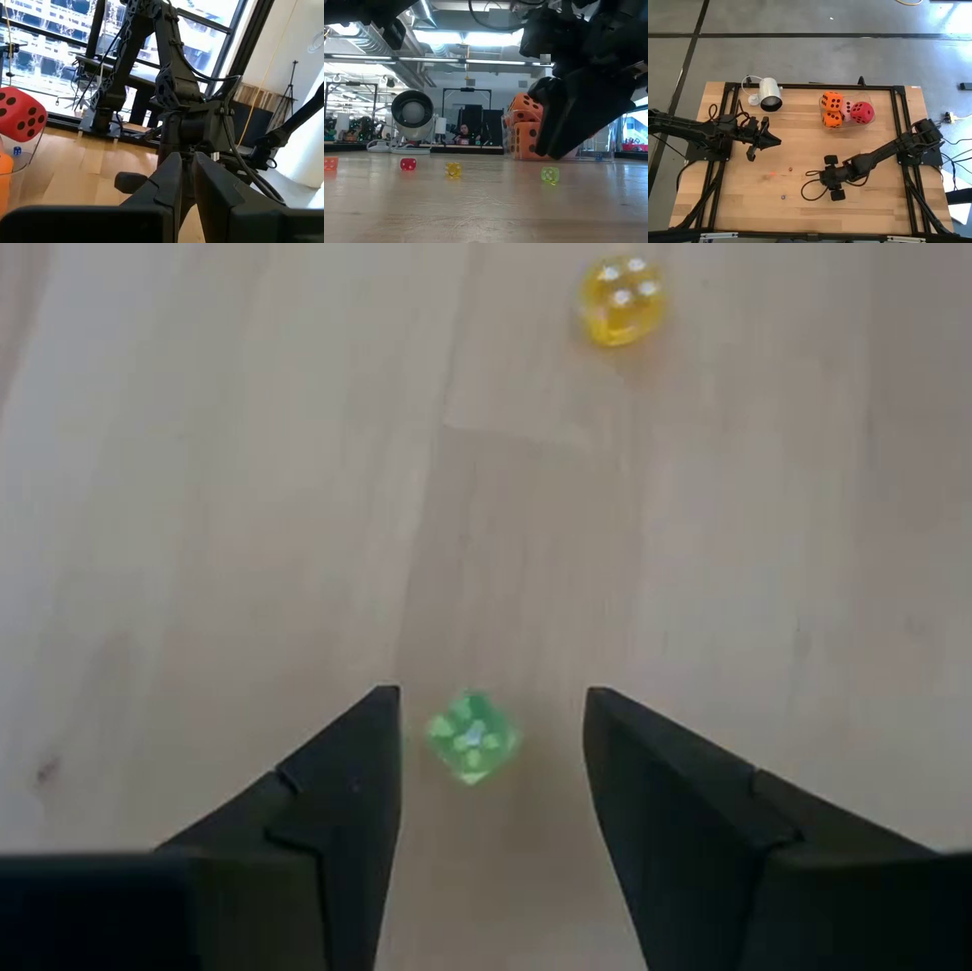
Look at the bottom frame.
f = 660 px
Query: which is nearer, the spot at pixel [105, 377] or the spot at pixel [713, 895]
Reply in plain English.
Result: Measured from the camera, the closer of the spot at pixel [105, 377] and the spot at pixel [713, 895] is the spot at pixel [713, 895].
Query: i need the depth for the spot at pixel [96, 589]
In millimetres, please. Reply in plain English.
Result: The distance between the lens and the spot at pixel [96, 589] is 131 millimeters.
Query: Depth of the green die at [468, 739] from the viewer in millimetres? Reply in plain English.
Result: From the look of it, the green die at [468, 739] is 125 millimeters from the camera.
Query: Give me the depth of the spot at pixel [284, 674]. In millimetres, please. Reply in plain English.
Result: Seen from the camera, the spot at pixel [284, 674] lies at a depth of 132 millimeters.
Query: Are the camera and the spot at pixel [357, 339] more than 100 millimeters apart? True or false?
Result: true
